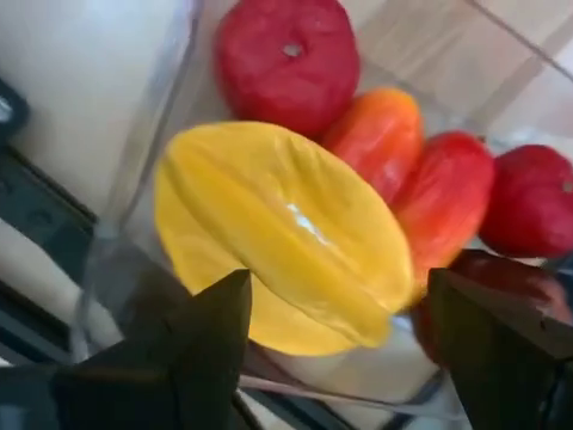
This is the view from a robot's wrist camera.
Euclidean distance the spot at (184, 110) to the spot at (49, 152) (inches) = 3
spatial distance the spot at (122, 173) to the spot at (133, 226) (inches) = 1
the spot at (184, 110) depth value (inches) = 8
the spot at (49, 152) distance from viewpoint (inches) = 8
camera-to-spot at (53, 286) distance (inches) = 8
